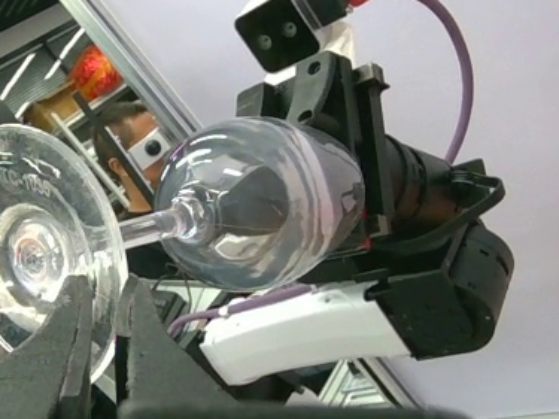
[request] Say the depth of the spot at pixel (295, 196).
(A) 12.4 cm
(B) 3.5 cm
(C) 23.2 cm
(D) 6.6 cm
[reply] (C)
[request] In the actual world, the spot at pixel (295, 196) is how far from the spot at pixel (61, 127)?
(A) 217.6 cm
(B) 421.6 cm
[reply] (B)
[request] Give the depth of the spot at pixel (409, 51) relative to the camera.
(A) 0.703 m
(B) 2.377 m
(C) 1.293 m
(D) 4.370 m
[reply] (A)
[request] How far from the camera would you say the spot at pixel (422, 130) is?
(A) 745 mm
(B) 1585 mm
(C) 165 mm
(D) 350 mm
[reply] (A)
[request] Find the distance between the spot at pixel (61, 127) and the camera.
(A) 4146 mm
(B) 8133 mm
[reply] (A)
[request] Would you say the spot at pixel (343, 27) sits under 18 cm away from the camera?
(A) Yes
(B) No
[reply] (B)
